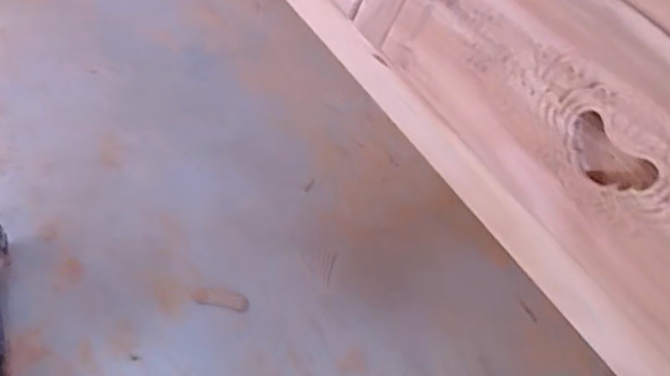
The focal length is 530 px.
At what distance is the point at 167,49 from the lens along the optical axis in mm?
789

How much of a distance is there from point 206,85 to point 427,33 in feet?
1.48

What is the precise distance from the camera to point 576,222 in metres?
0.34

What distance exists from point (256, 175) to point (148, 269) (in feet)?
0.56

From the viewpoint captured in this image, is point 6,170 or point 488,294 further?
point 6,170

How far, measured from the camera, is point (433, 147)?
1.298 ft

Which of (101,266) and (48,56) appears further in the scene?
(48,56)

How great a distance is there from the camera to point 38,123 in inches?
28.79

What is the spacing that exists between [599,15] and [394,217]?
368 mm

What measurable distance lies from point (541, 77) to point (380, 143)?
0.36m

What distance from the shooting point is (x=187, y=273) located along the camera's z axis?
0.63 m

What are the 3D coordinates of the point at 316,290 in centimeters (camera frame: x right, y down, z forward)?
(-2.2, 11.8, 61.4)

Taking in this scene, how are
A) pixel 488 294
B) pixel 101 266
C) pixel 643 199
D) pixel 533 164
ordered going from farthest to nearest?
pixel 101 266
pixel 488 294
pixel 533 164
pixel 643 199

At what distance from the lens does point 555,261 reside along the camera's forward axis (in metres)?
0.35

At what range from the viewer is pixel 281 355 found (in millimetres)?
584

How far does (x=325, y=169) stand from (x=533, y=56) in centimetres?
38.0

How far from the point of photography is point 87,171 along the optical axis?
2.305 feet

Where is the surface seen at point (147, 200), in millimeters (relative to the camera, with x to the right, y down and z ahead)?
(-239, 15, 680)

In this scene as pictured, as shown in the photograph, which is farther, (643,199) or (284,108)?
(284,108)

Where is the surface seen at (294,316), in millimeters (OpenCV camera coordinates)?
(-45, 145, 603)

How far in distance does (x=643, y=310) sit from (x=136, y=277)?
1.709 ft

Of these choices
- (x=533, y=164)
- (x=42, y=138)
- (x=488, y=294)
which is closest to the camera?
(x=533, y=164)

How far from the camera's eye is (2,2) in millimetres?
878
